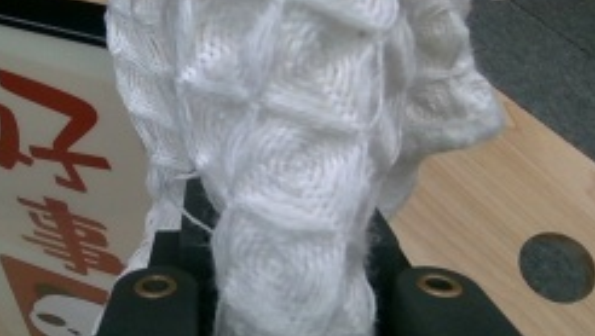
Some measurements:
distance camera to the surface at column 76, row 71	11.8 cm
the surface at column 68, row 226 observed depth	17.3 cm
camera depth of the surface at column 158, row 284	7.4 cm
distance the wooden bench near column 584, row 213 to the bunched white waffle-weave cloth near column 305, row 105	39.9 cm
